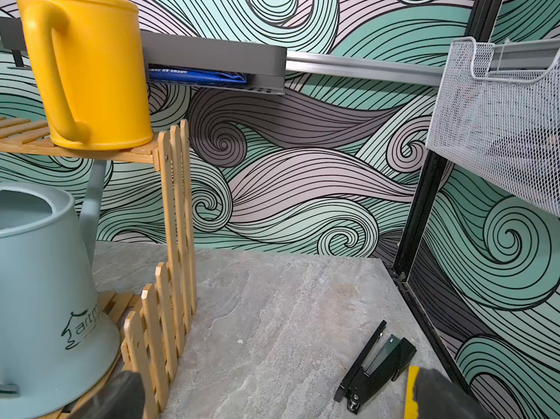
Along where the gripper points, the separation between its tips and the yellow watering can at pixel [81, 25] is 20.8 centimetres.
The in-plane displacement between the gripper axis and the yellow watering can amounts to 15.7 centimetres left and 11.9 centimetres up.
